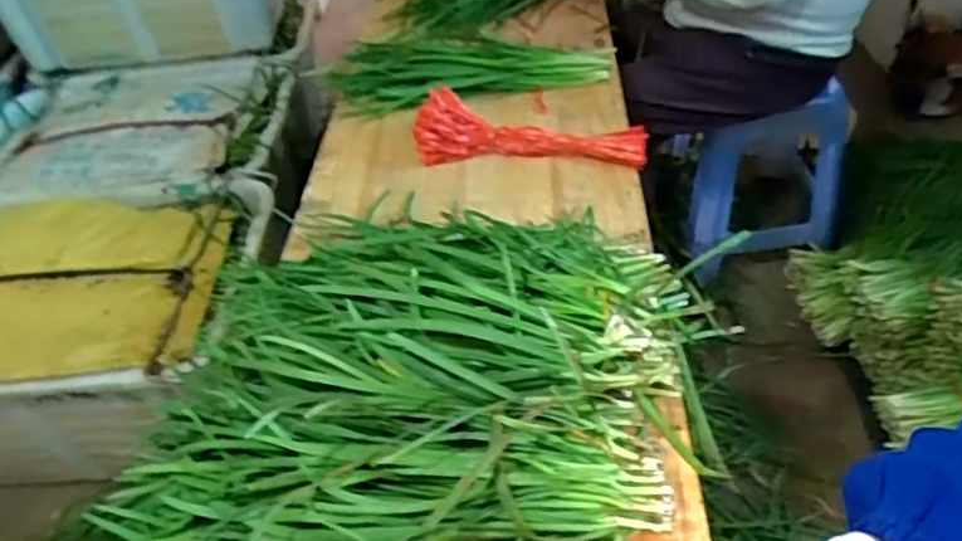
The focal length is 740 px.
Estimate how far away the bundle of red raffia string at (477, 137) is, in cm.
102.4
